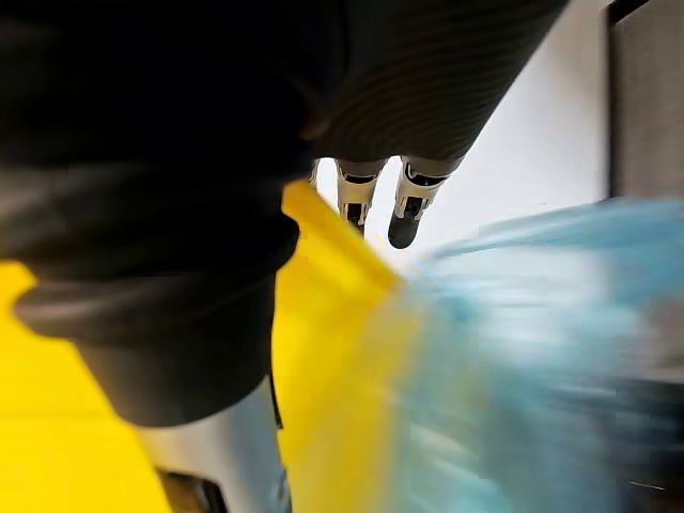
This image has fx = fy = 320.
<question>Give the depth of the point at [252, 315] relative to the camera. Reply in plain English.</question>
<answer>The point at [252, 315] sits 6.0 centimeters from the camera.</answer>
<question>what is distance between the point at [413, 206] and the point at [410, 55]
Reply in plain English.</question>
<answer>The real-world distance between the point at [413, 206] and the point at [410, 55] is approximately 8.6 centimeters.</answer>
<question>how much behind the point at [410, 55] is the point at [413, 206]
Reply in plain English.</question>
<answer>Compared with the point at [410, 55], the point at [413, 206] is farther from the lens by 8.2 centimeters.</answer>
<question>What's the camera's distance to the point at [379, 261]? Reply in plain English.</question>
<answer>Seen from the camera, the point at [379, 261] lies at a depth of 19.1 centimeters.</answer>
